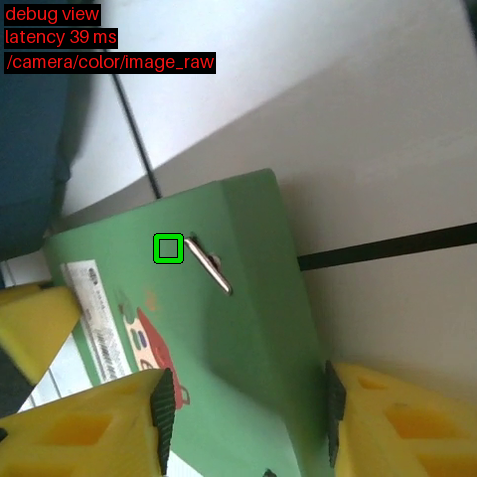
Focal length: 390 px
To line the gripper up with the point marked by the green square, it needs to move 0.7 inches left.
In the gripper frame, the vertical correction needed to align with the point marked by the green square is 1.1 inches up.
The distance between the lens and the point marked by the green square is 3.7 inches.
